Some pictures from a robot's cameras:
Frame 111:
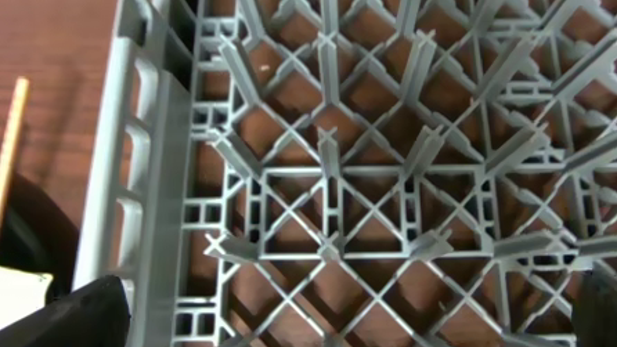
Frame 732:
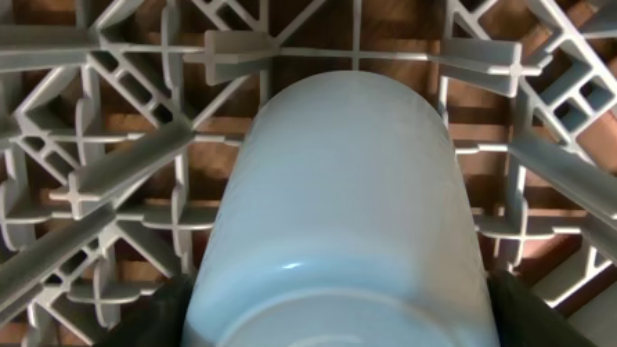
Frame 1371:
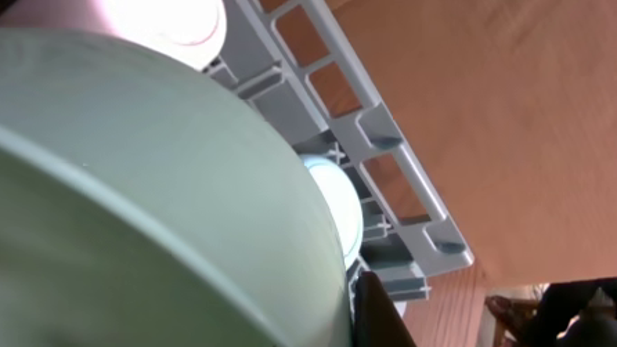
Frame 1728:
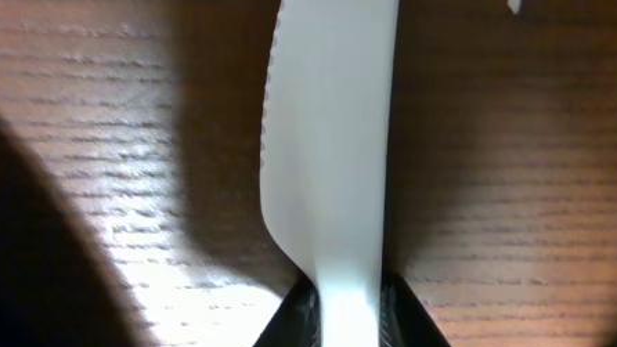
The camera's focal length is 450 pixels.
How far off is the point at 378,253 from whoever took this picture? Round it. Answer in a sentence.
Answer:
The camera is 9 cm from the point at 378,253.
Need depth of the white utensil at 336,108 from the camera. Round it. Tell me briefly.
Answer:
Maybe 8 cm.
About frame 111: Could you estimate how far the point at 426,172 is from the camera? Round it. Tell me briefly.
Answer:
Estimated at 29 cm.
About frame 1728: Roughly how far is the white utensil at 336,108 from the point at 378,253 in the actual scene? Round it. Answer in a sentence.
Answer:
My estimate is 3 cm.
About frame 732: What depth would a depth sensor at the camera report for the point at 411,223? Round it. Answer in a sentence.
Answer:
The depth is 8 cm.
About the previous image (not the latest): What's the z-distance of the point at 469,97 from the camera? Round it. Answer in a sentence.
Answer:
The depth is 43 cm.
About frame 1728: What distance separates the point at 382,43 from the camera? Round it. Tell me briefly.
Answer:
Approximately 8 cm.
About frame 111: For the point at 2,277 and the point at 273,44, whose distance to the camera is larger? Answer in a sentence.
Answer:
The farther one is the point at 273,44.
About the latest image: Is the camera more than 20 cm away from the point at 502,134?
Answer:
no
